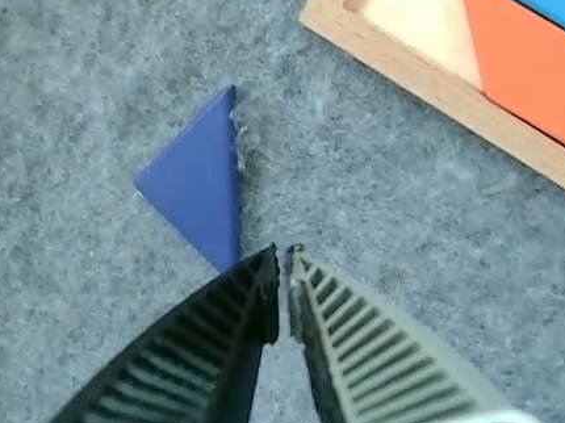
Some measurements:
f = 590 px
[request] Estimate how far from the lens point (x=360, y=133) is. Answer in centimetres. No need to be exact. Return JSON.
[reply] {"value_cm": 18}
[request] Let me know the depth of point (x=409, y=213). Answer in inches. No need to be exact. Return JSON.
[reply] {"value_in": 7}
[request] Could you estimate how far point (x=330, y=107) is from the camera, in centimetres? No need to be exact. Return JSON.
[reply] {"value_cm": 18}
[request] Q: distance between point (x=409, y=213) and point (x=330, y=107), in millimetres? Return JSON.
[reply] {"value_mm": 42}
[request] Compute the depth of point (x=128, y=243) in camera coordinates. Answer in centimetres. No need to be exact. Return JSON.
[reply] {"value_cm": 21}
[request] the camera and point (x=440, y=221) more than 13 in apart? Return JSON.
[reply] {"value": false}
